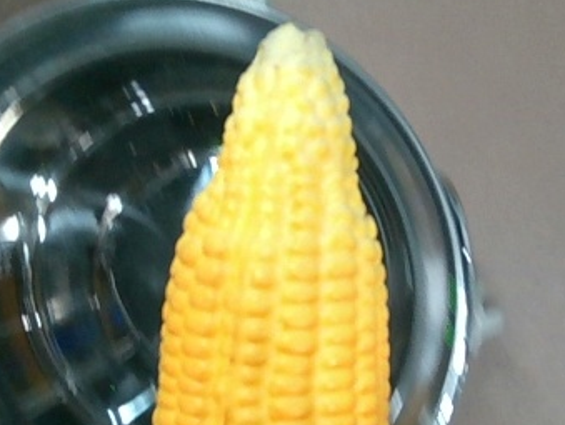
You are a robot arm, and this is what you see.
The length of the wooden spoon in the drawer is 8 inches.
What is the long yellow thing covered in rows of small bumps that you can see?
It is an ear of corn.
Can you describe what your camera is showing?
A yellow ear of corn, husk removed, lies over a shiny round metal container on a plain brownish-grey surface.
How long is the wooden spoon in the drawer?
The wooden spoon in the drawer is 8 inches long.
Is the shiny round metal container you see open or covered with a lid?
Open, with no lid
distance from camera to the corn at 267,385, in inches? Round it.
4
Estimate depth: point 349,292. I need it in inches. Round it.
4
